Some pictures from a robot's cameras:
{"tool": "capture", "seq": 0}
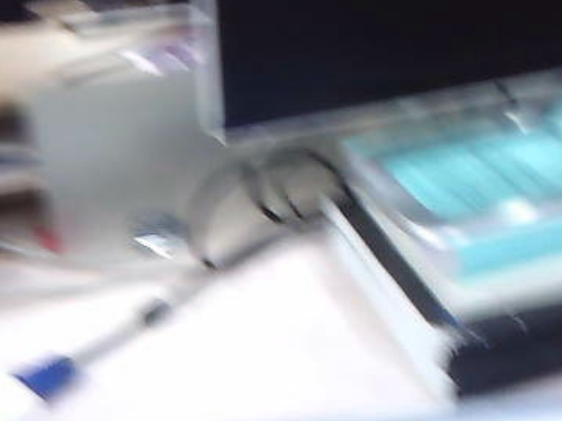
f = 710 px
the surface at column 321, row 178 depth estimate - 25.2 inches
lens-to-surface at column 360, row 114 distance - 17.7 inches
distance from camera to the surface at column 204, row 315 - 21.8 inches
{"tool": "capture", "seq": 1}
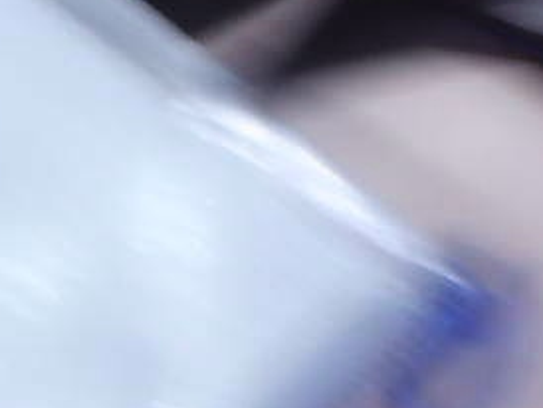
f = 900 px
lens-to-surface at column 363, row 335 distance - 14.1 inches
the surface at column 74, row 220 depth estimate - 14.8 inches
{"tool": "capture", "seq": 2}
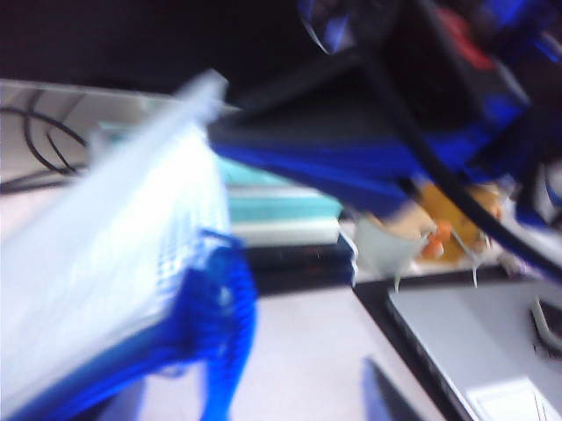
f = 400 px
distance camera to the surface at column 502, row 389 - 15.4 inches
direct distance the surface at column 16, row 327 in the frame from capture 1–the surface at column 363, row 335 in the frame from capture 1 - 5.2 inches
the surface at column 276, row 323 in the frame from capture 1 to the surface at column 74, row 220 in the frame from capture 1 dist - 3.8 inches
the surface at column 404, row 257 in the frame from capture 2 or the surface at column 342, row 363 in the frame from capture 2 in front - the surface at column 342, row 363 in the frame from capture 2
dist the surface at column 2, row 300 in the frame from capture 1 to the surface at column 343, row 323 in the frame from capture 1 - 5.2 inches
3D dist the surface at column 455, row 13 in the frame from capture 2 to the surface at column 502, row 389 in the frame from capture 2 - 15.3 inches
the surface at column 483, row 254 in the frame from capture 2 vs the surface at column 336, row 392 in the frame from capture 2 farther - the surface at column 483, row 254 in the frame from capture 2
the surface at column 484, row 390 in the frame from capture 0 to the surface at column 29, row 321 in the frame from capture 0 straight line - 13.6 inches
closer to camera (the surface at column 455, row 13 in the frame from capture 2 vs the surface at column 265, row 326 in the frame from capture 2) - the surface at column 455, row 13 in the frame from capture 2
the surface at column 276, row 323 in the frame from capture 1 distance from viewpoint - 14.0 inches
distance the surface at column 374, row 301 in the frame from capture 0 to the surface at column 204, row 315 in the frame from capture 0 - 5.3 inches
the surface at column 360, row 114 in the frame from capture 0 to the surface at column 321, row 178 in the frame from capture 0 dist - 7.6 inches
